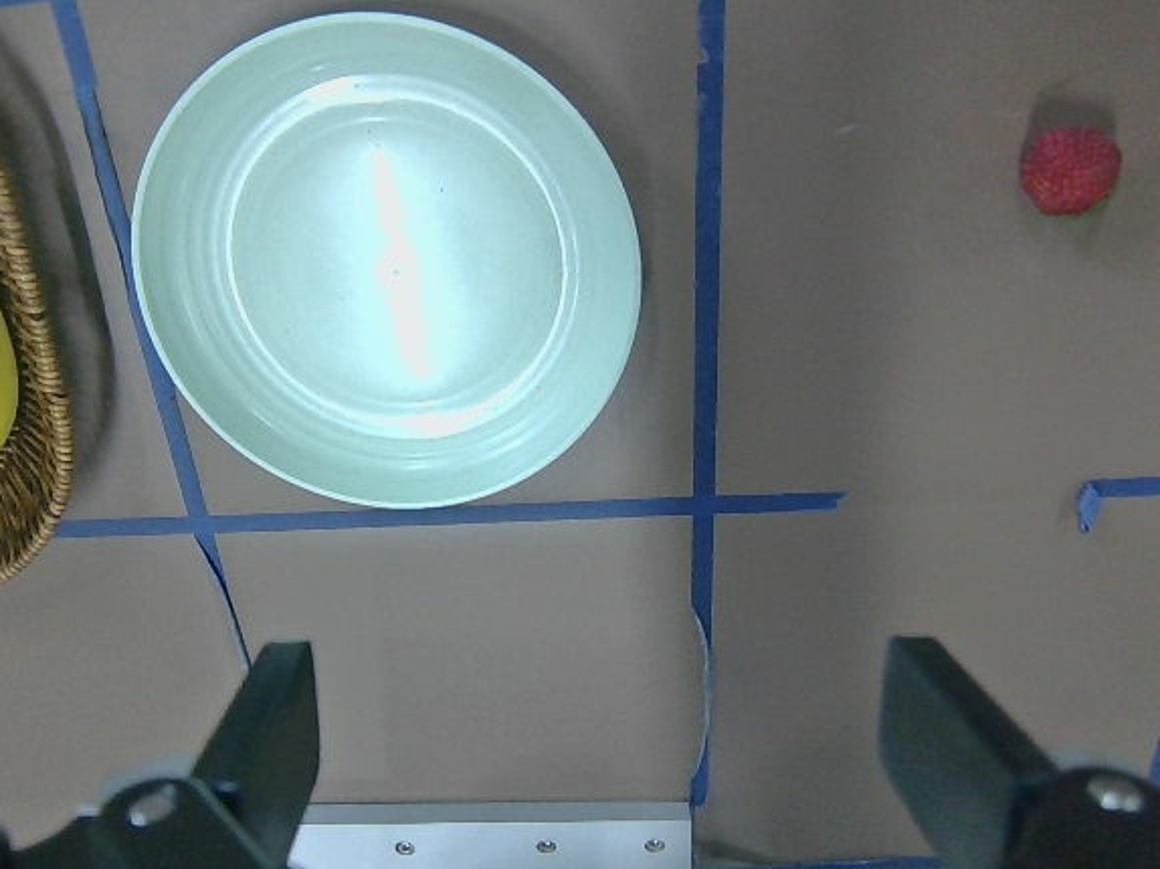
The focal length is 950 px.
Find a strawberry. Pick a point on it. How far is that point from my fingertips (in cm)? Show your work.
Where the fingertips would meet: pixel (596, 661), depth ≈ 15.9 cm
Strawberry: pixel (1068, 162), depth ≈ 33.2 cm
Ahead = object depth - fingertip depth = 33.2 - 15.9 = 17.3 cm
Right of the fingertips ≈ 17.9 cm
Down from the fingertips ≈ -13.4 cm
Distance = √(ahead² + right² + down²) = √(17.3² + 17.9² + (-13.4)²) = 28.3 cm
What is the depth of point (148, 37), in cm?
35.2
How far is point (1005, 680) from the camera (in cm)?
46.7
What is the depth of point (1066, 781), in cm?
10.3
